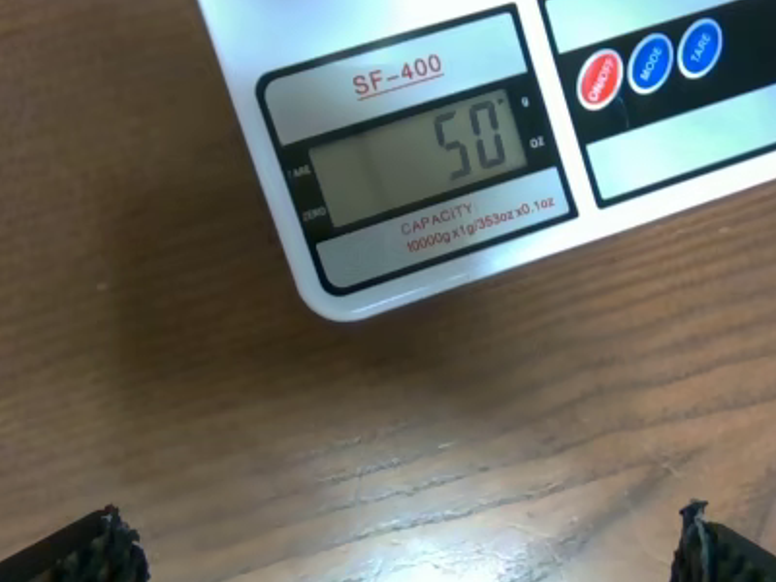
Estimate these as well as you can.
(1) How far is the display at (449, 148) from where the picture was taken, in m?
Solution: ~0.154 metres
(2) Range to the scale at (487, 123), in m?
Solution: ~0.155 metres
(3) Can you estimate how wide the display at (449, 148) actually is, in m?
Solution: ~0.019 metres
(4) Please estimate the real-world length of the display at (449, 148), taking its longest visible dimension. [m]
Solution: ~0.050 metres
